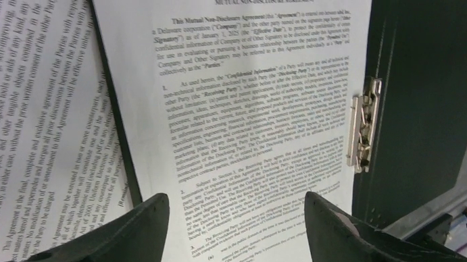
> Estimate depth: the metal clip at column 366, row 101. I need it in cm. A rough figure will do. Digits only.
27
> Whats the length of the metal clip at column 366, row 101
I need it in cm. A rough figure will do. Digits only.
9
